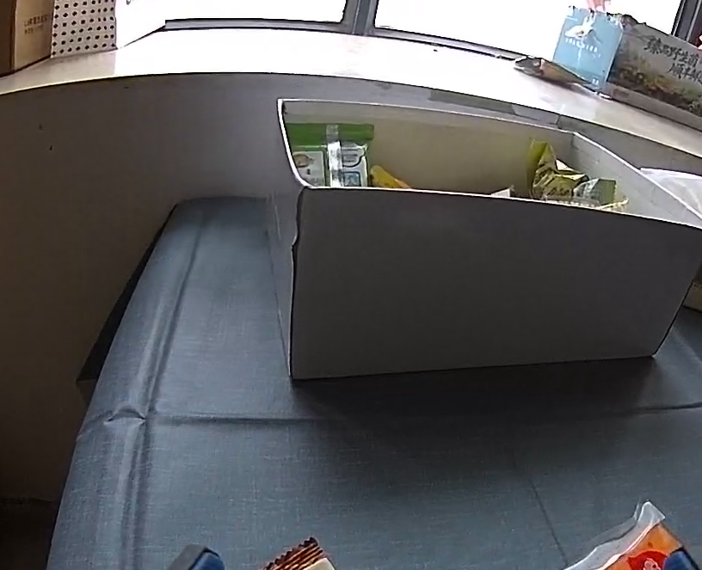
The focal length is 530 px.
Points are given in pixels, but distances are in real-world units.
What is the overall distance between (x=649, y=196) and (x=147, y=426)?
40.0cm

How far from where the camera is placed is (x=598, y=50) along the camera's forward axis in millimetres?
799

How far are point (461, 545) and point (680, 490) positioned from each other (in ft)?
0.494

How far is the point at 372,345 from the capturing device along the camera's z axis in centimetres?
30.6

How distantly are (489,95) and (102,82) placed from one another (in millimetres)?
389

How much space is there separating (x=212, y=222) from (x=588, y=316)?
1.101ft

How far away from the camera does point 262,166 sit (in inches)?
20.66

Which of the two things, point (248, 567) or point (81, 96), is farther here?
point (81, 96)

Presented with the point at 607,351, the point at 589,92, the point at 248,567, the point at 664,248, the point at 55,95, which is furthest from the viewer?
the point at 589,92

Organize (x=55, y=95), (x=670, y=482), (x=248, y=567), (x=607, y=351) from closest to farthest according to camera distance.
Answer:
(x=248, y=567)
(x=670, y=482)
(x=607, y=351)
(x=55, y=95)

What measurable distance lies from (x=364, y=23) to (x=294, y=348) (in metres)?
0.858

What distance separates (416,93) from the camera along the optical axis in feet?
1.639

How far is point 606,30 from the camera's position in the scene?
2.532 ft

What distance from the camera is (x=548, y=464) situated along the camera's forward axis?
0.877 ft

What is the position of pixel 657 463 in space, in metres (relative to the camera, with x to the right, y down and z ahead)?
(0.188, 0.105, 0.272)

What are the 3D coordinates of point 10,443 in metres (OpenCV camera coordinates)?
(-0.548, 0.207, 0.683)

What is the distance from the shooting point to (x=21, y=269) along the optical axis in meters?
0.546

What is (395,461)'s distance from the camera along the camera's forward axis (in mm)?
263

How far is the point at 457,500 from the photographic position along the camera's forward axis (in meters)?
0.243

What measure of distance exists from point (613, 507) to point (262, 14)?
103.7 cm

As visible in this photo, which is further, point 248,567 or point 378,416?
point 378,416

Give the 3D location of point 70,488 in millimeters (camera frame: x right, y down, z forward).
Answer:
(-150, 94, 232)
